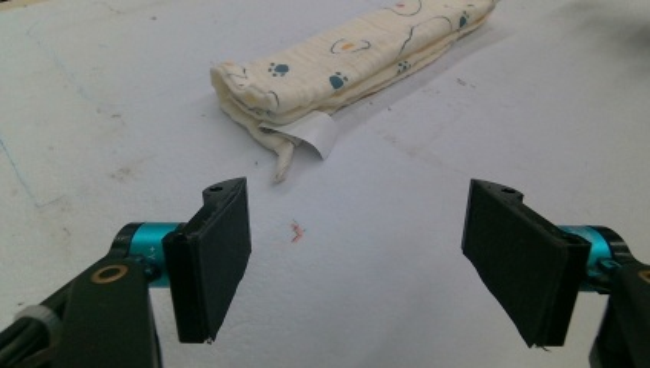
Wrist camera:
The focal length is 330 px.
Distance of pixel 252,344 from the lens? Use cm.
Roughly 13.7 centimeters.
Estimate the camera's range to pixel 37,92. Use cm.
Roughly 23.4 centimeters.
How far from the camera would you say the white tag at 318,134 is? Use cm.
Somewhere near 20.5 centimeters.
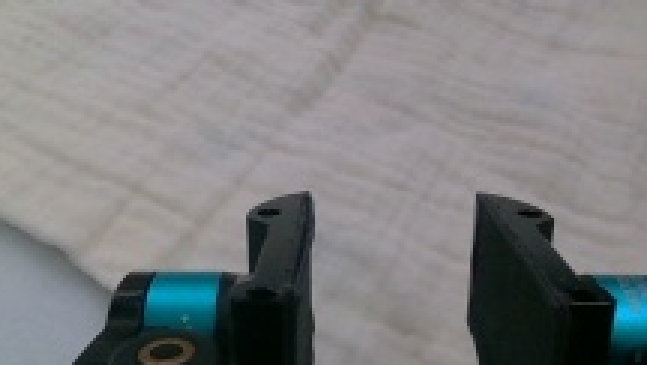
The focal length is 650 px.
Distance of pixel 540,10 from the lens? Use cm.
Roughly 24.1 centimeters.
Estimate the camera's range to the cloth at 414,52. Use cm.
Roughly 22.3 centimeters.
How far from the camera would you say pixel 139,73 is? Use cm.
Somewhere near 21.3 centimeters.
